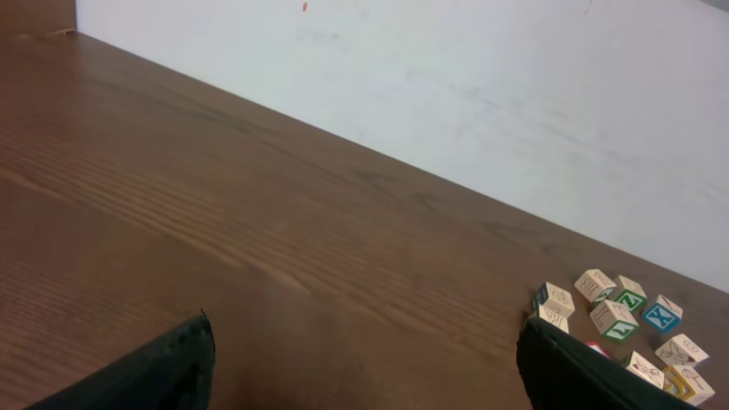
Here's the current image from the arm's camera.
does the blocks at (615, 319) exceed 30 centimetres in distance from the camera
Reply YES or NO.
YES
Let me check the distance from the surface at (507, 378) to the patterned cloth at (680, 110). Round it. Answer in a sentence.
I don't see a patterned cloth.
